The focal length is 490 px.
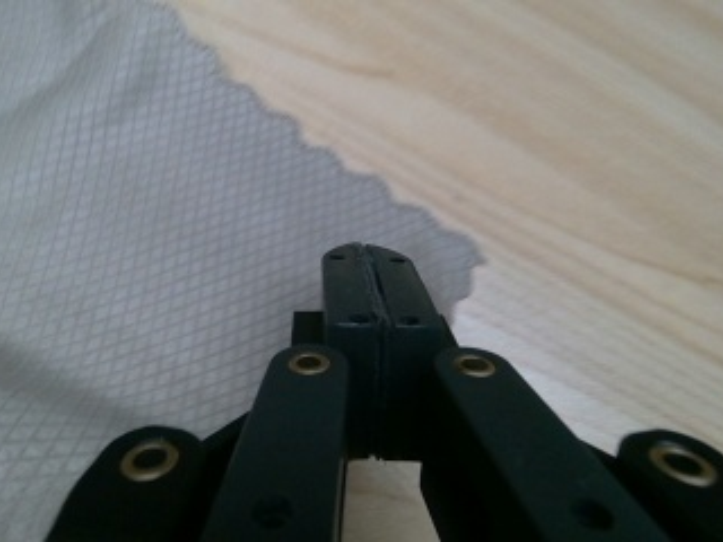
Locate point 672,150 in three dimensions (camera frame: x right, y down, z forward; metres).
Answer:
(0.095, -0.037, 0.158)

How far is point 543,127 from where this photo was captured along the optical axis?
15.1cm

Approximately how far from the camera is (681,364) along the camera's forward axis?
0.433ft

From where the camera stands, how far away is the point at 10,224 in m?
0.108

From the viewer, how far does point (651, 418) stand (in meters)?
0.125

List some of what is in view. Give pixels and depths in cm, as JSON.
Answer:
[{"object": "cloth", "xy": [71, 226], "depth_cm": 11.1}]

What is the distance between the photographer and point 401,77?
147 mm

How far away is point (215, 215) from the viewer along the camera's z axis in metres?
0.119

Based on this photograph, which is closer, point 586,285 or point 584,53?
point 586,285

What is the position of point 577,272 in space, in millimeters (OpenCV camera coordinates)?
(57, 0, 135)

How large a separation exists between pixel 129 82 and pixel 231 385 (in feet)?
0.283

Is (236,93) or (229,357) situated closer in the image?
(229,357)

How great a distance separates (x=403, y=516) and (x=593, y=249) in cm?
8.6

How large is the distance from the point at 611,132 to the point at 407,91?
0.211 feet

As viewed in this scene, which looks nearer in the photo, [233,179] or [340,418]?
[340,418]

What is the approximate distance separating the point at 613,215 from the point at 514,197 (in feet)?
0.098

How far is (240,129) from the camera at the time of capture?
5.09 inches

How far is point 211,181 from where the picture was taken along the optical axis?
122mm
